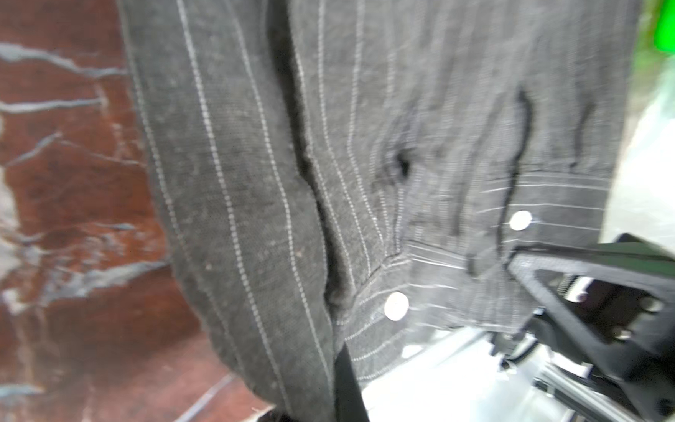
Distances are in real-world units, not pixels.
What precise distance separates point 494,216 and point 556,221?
0.149ft

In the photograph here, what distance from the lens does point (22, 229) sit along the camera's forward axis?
0.063 meters

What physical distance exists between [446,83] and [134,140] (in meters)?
0.105

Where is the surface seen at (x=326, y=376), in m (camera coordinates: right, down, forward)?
(-0.003, 0.042, 0.072)

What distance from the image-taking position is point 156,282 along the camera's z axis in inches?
3.38

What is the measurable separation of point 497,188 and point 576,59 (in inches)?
2.74

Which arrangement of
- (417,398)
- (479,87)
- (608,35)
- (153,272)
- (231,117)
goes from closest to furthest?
(231,117) → (153,272) → (479,87) → (608,35) → (417,398)

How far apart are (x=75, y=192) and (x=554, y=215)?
0.225 meters

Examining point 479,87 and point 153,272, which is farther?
point 479,87

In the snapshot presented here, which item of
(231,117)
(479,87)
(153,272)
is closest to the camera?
(231,117)

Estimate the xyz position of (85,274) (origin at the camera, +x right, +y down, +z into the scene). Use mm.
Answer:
(-75, 18, 74)

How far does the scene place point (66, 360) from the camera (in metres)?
0.078

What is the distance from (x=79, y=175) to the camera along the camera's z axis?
0.218 feet

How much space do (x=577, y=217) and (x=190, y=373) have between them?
0.226 meters

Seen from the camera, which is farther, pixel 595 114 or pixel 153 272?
pixel 595 114

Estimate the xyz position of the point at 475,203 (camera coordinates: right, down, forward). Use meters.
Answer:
(0.075, -0.004, 0.143)

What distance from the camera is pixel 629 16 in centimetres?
13.4

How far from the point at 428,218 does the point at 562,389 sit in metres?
0.693

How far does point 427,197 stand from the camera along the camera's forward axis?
0.123 metres

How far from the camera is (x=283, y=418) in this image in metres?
0.061

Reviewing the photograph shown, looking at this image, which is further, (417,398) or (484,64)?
(417,398)

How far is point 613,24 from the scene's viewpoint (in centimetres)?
13.2

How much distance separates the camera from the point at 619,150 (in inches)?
6.15
